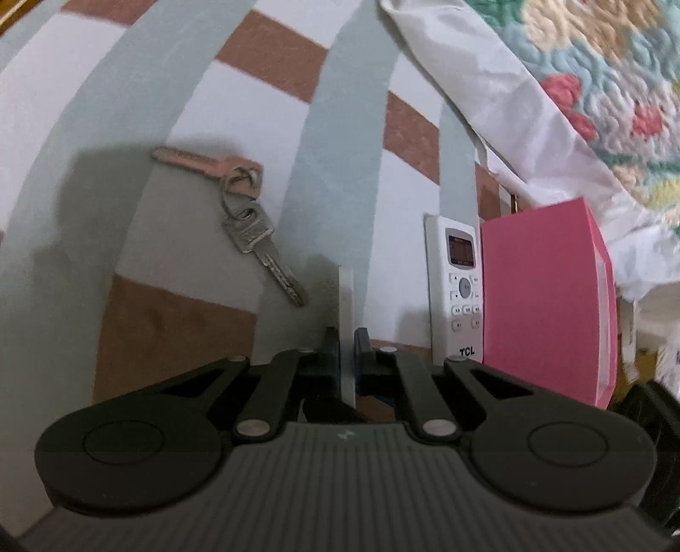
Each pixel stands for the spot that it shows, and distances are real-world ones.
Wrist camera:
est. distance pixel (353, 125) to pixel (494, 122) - 7.1 inches
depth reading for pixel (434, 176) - 10.2 inches
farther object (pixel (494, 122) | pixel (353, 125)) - Pixel (494, 122)
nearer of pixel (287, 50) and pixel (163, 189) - Pixel (163, 189)
